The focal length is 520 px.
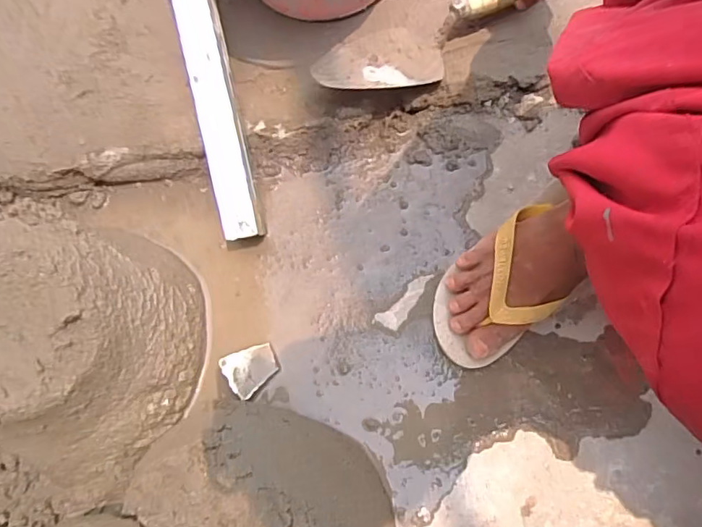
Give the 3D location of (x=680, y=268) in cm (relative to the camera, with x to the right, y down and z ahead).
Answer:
(10.1, 0.1, 15.1)

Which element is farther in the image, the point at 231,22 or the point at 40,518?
the point at 231,22

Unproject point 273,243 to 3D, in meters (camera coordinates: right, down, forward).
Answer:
(-0.082, -0.020, 0.568)

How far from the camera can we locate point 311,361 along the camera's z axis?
520 millimetres

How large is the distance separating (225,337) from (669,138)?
0.451m

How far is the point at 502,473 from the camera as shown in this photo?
464mm

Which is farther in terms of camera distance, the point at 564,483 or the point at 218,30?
the point at 218,30

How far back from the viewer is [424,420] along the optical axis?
0.486m

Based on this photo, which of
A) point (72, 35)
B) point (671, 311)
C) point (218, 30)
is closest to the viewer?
point (671, 311)

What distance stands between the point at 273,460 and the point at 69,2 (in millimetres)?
541

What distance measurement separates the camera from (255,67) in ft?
1.909

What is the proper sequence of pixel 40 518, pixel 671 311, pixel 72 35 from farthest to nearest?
pixel 72 35 > pixel 40 518 > pixel 671 311

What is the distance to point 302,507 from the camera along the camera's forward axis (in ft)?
1.205

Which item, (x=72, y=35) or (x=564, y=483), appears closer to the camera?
(x=564, y=483)

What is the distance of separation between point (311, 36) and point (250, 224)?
0.728ft

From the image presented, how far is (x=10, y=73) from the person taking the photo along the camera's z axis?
0.602 meters

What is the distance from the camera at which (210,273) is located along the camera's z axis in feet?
1.843

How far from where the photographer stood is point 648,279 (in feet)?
0.551

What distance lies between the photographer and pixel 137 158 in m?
0.611

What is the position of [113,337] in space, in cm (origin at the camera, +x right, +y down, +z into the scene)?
(-20.3, 6.5, 46.0)

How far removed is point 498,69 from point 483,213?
16.7 centimetres

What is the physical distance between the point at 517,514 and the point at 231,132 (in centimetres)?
46.4

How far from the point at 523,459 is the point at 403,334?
166 mm
